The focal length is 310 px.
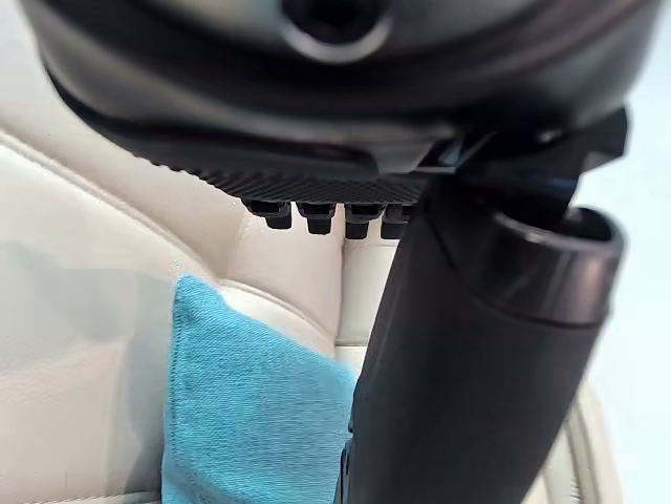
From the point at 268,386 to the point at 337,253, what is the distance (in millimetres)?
418

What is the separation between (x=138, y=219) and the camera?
240 mm

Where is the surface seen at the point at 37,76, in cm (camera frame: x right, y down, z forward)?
(-19.5, -12.2, 19.0)

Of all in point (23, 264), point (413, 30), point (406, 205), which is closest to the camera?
point (413, 30)

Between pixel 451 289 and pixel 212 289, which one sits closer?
pixel 451 289

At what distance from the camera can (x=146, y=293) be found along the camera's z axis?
23.7cm

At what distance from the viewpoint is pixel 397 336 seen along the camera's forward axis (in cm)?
6.3

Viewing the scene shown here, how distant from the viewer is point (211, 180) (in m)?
0.07

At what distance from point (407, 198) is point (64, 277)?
0.732ft

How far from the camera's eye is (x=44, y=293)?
0.18 meters

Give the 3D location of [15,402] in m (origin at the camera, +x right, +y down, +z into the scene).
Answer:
(-0.177, 0.070, 0.162)

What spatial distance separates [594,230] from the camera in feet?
0.16

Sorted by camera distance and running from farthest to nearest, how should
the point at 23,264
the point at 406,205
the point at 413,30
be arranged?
the point at 23,264 → the point at 406,205 → the point at 413,30

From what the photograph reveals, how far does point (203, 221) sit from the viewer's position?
0.30 m

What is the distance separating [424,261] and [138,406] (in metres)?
0.25

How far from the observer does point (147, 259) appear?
0.24m

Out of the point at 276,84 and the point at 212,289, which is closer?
the point at 276,84

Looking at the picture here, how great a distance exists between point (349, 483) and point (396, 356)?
43 millimetres

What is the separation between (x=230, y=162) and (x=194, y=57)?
0.063 feet

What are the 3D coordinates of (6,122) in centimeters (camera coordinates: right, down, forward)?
(-19.8, -8.6, 17.5)

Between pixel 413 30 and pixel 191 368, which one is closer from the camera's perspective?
pixel 413 30

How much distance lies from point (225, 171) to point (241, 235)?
0.30 meters

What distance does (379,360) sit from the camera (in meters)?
0.07
